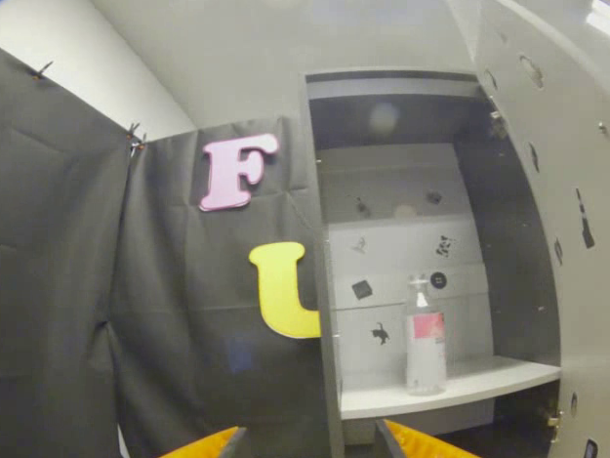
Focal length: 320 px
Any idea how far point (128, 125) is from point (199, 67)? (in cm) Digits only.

122.9

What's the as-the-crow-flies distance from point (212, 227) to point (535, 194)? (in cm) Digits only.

95.5

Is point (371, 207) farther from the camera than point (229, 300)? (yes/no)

no

